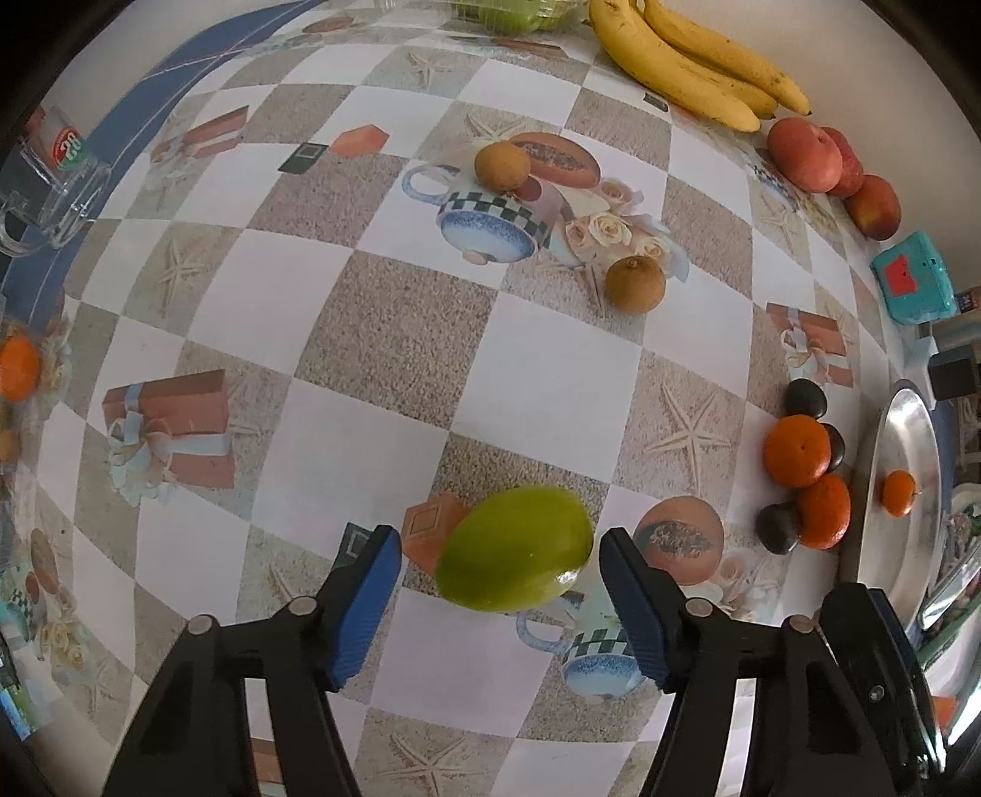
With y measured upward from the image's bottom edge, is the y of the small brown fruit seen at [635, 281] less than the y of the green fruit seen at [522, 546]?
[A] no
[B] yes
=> [A] no
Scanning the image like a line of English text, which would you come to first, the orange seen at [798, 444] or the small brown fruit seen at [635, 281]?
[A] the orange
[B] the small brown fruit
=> [B] the small brown fruit
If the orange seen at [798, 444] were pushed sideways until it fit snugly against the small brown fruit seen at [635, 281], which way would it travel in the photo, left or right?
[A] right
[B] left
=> [B] left
